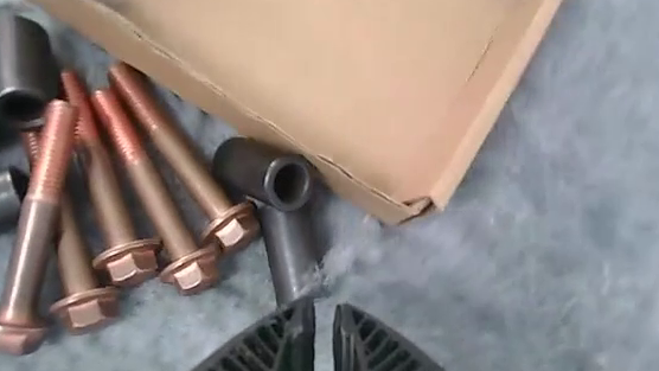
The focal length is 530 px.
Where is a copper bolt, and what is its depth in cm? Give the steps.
Pixel: (235, 226)
Edges: (138, 72), (241, 246)
Size in pixels = √((241 - 138)² + (246 - 72)²) = 202 px
Actual size ≈ 7.1 cm
Depth = focal length × actual size / size in pixels = 530 × 7.1 / 202 = 18.6 cm
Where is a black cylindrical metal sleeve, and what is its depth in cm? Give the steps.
Pixel: (24, 75)
Edges: (24, 18), (24, 129)
Size in pixels = 129 - 18 = 111 px
Actual size ≈ 3.8 cm
Depth = focal length × actual size / size in pixels = 530 × 3.8 / 111 = 18.1 cm
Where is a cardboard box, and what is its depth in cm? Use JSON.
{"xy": [371, 58], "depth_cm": 20.4}
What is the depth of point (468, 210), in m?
0.20
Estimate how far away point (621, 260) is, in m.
0.21
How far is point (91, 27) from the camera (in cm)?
16.6
